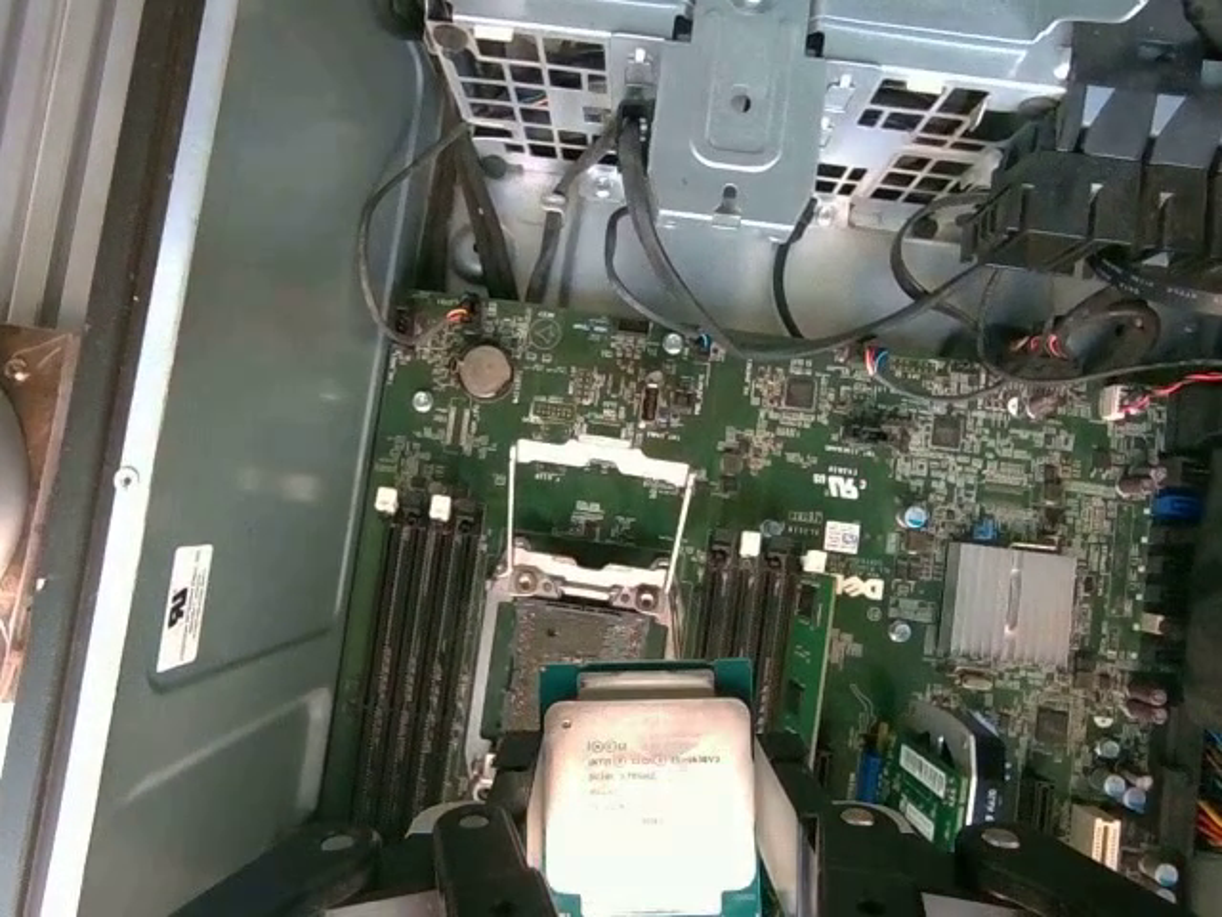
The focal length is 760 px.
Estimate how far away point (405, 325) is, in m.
0.294
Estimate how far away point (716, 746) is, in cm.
15.1
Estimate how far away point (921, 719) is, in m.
0.255
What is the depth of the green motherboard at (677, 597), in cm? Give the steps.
True size ~ 30.9 cm
Endpoints: (355, 554), (1156, 662)
Size in the image = sqrt((1156 - 355)**2 + (662 - 554)**2) = 808 px
Distance = focal length * true size / size in the image = 760 * 30.9 / 808 = 29.1 cm
